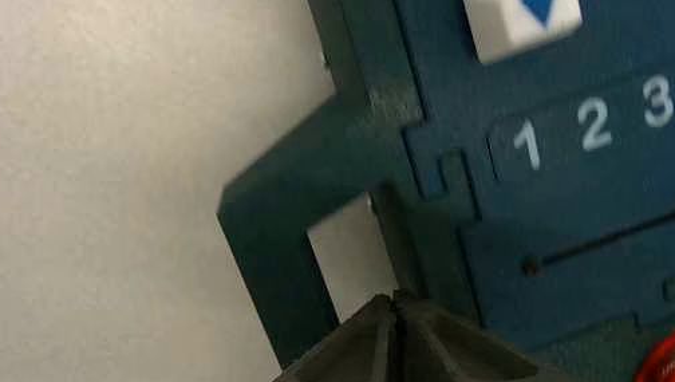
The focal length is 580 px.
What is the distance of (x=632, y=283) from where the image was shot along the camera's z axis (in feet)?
0.461

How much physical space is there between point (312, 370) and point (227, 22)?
0.451 ft

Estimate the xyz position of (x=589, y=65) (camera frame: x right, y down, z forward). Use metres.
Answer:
(0.055, -0.027, 0.126)

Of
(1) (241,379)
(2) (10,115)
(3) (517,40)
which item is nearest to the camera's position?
(3) (517,40)

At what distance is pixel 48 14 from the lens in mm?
190

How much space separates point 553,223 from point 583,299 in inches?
0.89

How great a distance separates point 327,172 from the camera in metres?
0.129

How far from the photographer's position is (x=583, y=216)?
0.441 feet

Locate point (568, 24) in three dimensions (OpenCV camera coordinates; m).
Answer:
(0.045, -0.033, 0.114)

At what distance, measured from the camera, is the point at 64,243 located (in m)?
0.212

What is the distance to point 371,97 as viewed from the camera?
0.409ft

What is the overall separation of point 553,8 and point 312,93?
106 millimetres

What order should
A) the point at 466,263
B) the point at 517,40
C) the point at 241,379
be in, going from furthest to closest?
1. the point at 241,379
2. the point at 466,263
3. the point at 517,40

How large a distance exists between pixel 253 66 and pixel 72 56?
59 mm

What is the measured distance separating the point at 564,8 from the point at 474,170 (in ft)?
0.123

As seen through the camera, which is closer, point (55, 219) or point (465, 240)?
point (465, 240)

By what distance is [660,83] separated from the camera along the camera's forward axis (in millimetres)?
128

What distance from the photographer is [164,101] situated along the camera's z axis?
20.1 centimetres

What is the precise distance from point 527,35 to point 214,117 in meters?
0.121

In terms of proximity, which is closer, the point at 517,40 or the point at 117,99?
the point at 517,40

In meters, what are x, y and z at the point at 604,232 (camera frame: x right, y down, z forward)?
(0.064, 0.010, 0.136)

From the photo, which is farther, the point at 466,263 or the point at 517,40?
the point at 466,263

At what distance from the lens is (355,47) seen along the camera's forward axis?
0.123 metres
